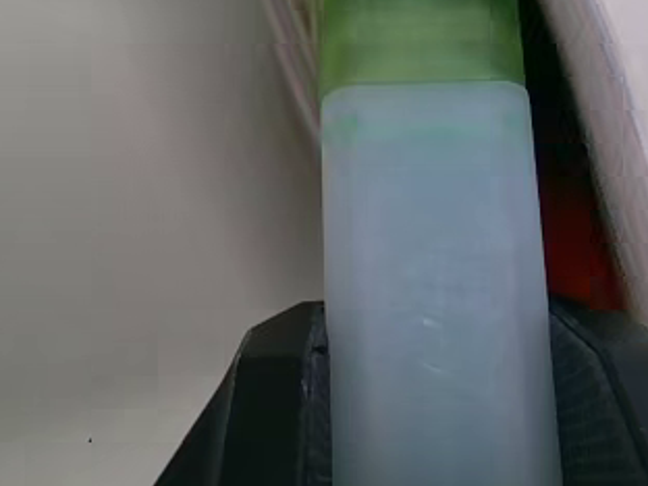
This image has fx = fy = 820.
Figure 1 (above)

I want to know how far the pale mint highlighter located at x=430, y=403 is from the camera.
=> 7.9 cm
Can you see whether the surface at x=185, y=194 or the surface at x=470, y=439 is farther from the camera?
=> the surface at x=185, y=194
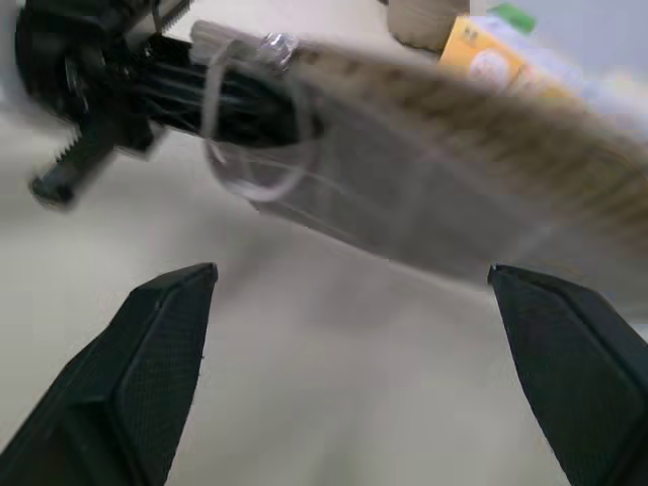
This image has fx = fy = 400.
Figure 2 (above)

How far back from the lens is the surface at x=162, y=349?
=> 6.8 cm
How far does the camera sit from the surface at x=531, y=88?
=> 38.3 cm
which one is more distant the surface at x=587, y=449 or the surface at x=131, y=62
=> the surface at x=131, y=62
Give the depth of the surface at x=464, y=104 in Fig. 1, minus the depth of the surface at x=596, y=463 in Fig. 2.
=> 2.5 cm
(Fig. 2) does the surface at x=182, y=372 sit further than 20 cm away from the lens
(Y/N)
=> N
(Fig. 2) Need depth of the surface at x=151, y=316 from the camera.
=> 6.8 cm
